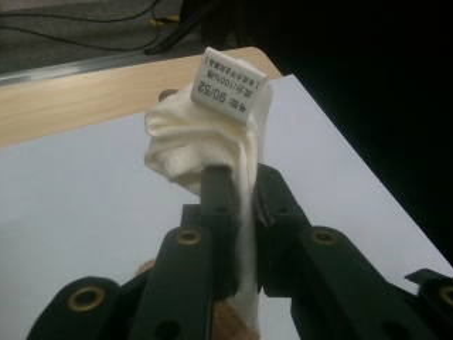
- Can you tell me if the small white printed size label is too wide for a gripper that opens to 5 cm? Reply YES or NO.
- NO
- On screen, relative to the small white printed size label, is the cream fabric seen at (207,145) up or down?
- down
